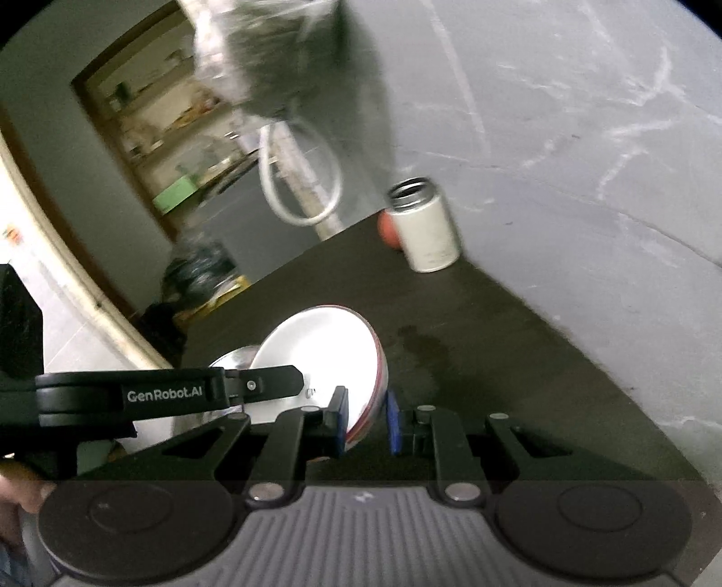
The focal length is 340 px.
Please tell me the depth of the spot at [128, 193] as seen from the camera. Measure in m. Leave out the unit.
Answer:
1.54
does the doorway located at [149, 136] sit further than 1 m away from the lens
Return a boolean.
Answer:
true
What distance separates the white bowl located at [325, 357] from the doorway located at [149, 136], in m? Leave out the unit.
Answer:
2.13
Which one's further back, the white bowl located at [325, 357] or the spot at [220, 230]?
Answer:
spot at [220, 230]
